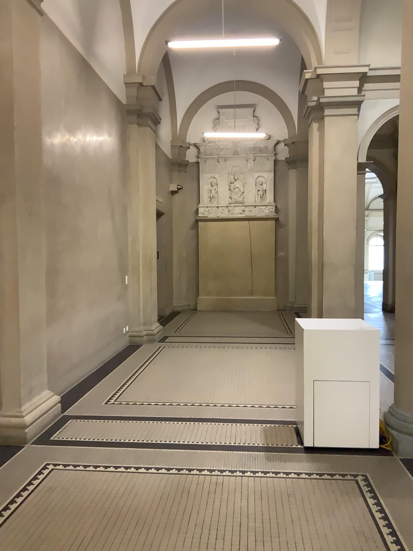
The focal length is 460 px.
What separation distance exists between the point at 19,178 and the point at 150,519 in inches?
113

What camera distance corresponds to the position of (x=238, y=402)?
16.0ft

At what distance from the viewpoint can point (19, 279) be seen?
13.1ft

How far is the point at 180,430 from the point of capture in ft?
13.7

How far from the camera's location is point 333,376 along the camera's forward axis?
12.2ft

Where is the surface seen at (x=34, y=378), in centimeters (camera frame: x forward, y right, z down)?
(427, -160, 102)

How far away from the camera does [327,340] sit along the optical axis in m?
3.72

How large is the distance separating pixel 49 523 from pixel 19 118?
10.4 ft

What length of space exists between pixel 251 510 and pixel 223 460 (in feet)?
2.30

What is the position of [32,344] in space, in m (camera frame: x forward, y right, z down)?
(4.19, -1.58, 0.68)

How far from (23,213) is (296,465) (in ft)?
10.0

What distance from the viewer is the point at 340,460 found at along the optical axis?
3564 millimetres

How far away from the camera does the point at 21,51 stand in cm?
407

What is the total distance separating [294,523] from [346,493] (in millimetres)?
530

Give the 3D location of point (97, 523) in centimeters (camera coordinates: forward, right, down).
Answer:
(275, -65, 152)

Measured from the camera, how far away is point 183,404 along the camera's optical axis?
4.84 meters

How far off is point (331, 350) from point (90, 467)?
209 centimetres

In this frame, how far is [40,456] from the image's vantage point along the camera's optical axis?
12.0 ft
